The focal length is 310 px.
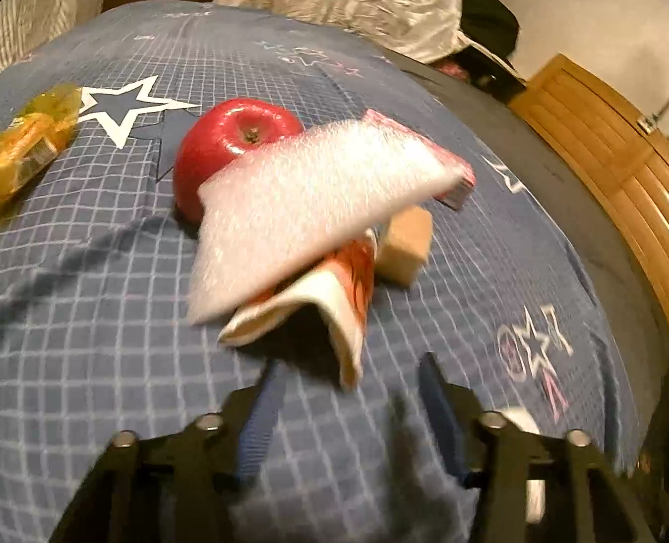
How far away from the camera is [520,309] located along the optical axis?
0.215 meters

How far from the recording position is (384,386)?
128mm

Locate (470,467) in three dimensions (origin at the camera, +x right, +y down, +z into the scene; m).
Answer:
(0.033, 0.048, 0.058)

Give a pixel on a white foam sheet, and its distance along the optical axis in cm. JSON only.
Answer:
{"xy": [310, 210], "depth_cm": 10.1}

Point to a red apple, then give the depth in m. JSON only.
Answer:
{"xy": [231, 151], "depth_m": 0.120}

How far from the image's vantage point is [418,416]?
0.407ft

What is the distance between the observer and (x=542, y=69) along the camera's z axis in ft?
3.501

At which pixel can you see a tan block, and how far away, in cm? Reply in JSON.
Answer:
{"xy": [404, 245], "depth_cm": 15.1}

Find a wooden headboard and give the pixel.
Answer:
[638,186]

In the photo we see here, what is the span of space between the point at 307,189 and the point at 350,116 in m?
0.257

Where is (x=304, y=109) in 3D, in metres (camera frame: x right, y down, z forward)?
(-0.032, -0.165, 0.278)

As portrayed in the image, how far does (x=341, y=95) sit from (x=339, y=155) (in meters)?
0.308

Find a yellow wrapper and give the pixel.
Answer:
[23, 156]

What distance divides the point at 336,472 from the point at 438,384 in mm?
51

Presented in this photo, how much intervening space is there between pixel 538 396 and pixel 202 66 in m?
0.456

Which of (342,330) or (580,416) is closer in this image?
(342,330)

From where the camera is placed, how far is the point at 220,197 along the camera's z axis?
0.110m

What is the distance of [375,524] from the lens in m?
0.085

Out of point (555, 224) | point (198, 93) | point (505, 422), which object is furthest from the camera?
point (555, 224)

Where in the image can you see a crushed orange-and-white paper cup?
(320,304)

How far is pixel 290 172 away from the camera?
104 millimetres

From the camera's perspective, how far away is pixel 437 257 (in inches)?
8.14

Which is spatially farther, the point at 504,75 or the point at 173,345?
the point at 504,75
